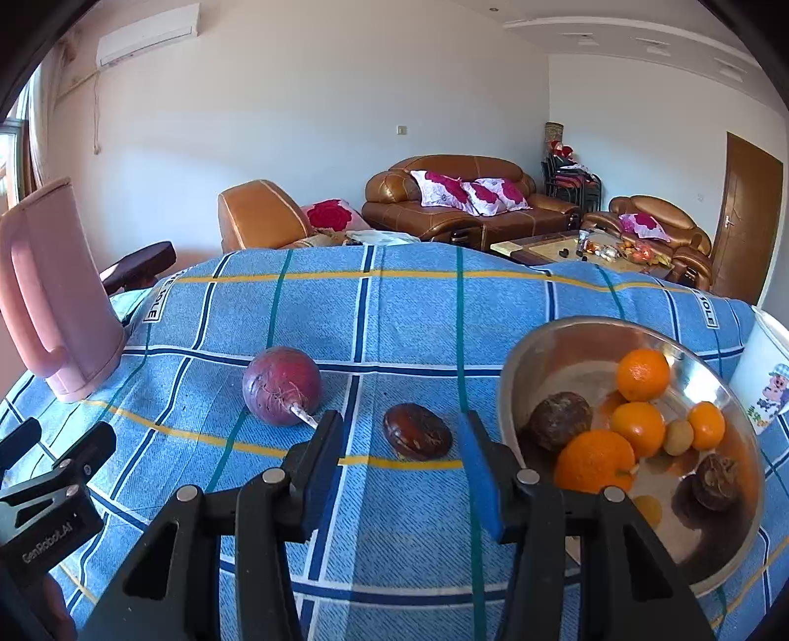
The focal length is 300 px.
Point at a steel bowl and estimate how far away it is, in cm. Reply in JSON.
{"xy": [571, 354], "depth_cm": 21.2}
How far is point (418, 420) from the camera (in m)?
0.16
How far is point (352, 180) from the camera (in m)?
2.28
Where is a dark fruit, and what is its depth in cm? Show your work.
Position in the image: (417, 435)
Endpoints: (385, 414), (447, 452)
Size in the image = sqrt((447 - 385)^2 + (452 - 414)^2) = 73 px
Actual size ≈ 4.0 cm
Depth = focal length * actual size / size in the image = 300 * 4.0 / 73 = 16.4 cm
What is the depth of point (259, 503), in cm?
5.7
